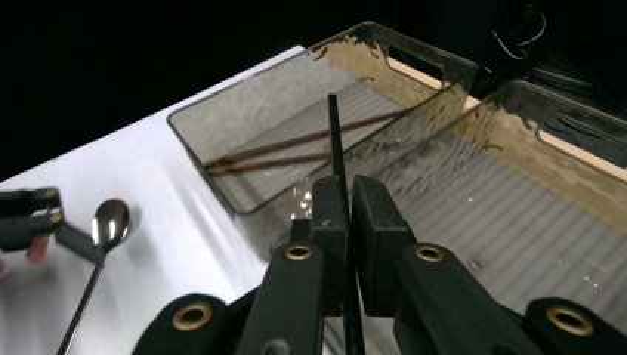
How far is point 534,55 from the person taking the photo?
1.29 m

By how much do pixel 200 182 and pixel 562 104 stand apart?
34.2cm

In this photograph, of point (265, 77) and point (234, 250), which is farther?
point (265, 77)

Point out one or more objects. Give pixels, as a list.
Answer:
- chopstick (334, 139)

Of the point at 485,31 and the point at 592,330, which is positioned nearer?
the point at 592,330

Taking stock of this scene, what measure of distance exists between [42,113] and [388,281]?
0.83m

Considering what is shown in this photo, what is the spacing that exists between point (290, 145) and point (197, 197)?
114 mm

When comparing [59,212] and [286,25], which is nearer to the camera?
[59,212]

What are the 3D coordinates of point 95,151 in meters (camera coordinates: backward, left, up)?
(-0.401, 0.273, 0.034)

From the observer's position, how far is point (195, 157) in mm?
260

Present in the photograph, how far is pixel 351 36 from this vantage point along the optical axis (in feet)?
1.25

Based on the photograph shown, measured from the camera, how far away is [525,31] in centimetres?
127.8

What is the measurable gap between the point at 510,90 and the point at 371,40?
177 mm

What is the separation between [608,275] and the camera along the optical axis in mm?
231

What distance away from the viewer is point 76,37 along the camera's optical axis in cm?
63.7

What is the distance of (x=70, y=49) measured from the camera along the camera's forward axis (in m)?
0.64

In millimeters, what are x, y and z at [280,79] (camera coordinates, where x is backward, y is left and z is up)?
(-356, 36, 110)

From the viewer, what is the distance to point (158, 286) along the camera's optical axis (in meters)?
0.27
